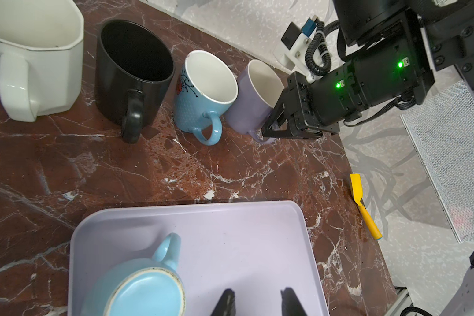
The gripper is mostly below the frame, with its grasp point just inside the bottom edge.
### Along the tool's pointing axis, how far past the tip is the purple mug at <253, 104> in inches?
~10.8 in.

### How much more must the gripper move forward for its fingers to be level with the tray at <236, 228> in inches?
~8.7 in.

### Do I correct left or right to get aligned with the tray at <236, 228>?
Left.

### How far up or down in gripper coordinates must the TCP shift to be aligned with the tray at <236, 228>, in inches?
5.3 in down.

